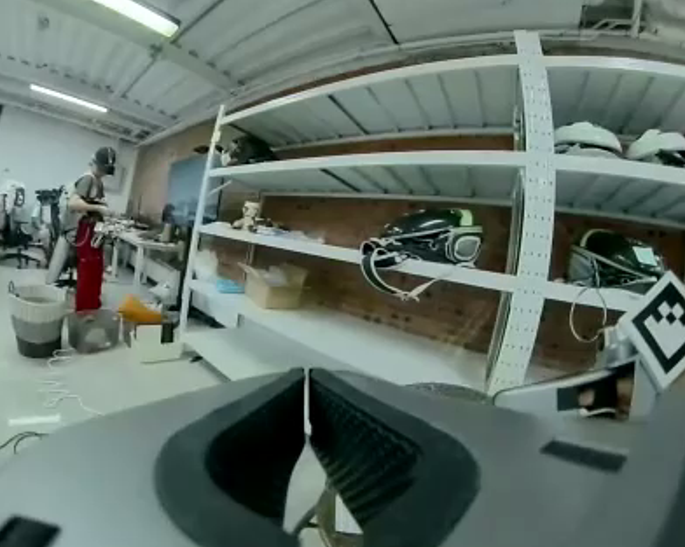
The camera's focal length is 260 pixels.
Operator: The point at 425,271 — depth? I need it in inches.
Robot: 38 in
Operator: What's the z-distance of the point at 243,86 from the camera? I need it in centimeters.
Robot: 251 cm
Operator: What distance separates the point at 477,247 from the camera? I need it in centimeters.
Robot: 102 cm
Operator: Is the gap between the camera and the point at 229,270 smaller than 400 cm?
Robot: yes
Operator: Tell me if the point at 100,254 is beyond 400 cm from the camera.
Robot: no
